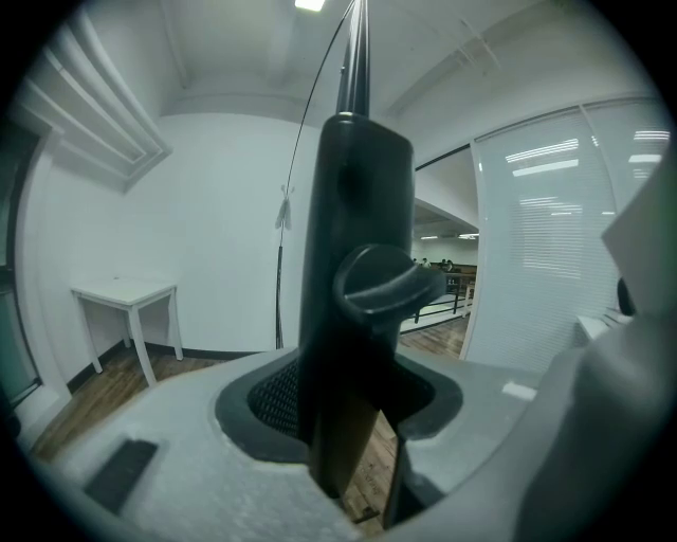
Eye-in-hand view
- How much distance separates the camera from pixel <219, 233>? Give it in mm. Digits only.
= 1226
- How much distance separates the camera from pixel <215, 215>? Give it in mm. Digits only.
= 1194
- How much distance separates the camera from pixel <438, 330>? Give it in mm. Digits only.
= 2431
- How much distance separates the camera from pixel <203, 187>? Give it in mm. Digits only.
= 1119
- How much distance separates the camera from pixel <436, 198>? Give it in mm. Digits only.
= 2443
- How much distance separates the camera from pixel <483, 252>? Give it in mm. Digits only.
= 1082
